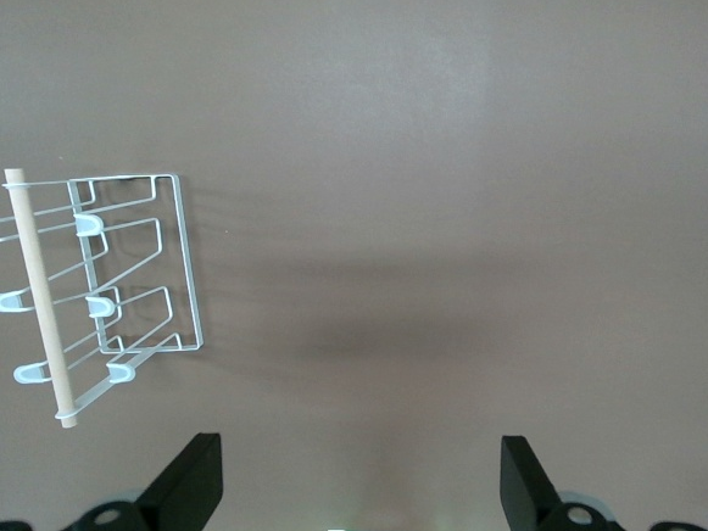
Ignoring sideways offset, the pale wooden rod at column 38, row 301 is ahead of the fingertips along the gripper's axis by 26 centimeters.
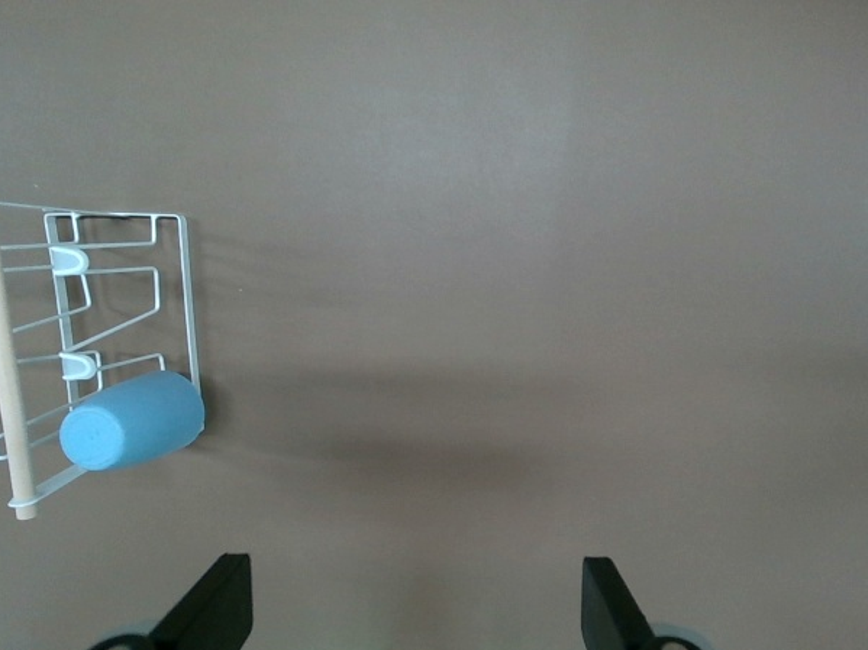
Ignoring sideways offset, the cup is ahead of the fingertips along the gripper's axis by 29 centimeters.
